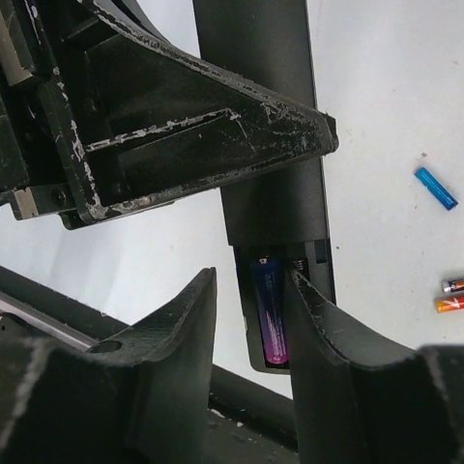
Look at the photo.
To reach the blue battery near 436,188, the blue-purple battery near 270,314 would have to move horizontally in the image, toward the right.
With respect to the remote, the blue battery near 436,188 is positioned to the right in the frame.
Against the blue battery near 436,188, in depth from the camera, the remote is closer.
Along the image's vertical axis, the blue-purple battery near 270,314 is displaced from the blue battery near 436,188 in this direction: down.
